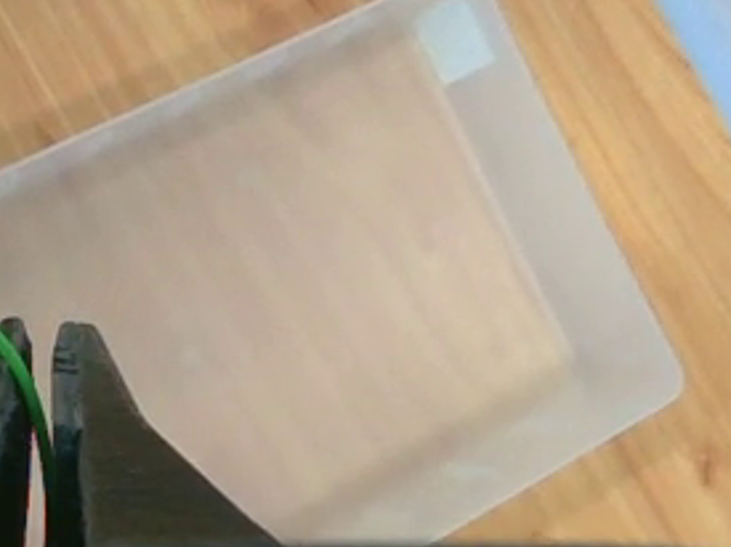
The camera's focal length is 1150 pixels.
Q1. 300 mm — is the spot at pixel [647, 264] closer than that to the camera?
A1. no

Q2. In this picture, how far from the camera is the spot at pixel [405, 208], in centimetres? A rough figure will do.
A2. Depth: 46 cm.

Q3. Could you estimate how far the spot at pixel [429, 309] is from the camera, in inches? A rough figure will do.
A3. I'd estimate 18 in.

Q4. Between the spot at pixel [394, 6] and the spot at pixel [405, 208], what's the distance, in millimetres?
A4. The distance is about 80 mm.

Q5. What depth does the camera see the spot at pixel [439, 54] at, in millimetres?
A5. Somewhere near 463 mm.

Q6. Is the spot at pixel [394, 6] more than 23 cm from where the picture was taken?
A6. yes

